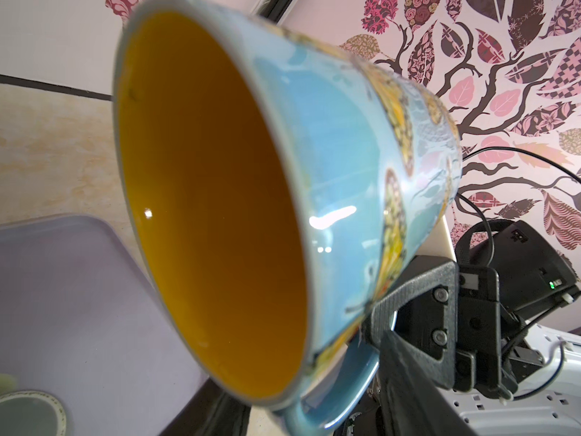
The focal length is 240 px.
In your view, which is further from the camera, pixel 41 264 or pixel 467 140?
pixel 467 140

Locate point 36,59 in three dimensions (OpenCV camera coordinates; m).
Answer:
(-0.407, -0.241, 0.428)

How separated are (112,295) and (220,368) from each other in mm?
320

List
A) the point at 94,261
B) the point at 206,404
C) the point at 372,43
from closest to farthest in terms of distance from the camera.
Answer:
the point at 206,404 < the point at 94,261 < the point at 372,43

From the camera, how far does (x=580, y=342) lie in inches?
9.53

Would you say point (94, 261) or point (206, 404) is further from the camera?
point (94, 261)

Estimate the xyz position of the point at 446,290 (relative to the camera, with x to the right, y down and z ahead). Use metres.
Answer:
(0.093, 0.040, 0.137)

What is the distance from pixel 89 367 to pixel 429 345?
320 millimetres

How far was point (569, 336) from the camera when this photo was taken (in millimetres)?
242

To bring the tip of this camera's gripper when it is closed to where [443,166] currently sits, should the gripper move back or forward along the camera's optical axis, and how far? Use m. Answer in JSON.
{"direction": "back", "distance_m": 0.018}

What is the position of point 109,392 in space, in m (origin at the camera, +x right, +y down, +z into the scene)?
(-0.179, 0.164, 0.271)

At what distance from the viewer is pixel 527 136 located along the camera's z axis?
451 millimetres

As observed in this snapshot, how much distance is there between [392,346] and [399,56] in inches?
25.02

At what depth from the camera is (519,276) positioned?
0.584 ft

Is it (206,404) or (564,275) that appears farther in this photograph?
(564,275)

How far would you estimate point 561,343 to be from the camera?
9.11 inches

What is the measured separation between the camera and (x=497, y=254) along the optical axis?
193mm

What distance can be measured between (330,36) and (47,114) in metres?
0.577

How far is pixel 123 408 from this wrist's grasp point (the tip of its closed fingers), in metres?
0.280

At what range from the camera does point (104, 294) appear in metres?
0.317

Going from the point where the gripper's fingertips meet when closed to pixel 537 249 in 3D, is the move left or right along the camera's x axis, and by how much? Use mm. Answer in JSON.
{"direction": "right", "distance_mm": 187}

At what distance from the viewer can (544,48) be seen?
411 mm

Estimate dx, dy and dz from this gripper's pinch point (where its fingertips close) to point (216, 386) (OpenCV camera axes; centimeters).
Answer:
(-3.0, -0.3, -2.5)

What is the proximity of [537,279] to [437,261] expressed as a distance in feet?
0.351

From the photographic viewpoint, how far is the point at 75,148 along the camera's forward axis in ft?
1.331

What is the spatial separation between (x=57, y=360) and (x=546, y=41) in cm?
85.5

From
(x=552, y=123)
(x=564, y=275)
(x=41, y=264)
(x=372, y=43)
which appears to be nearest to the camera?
(x=564, y=275)
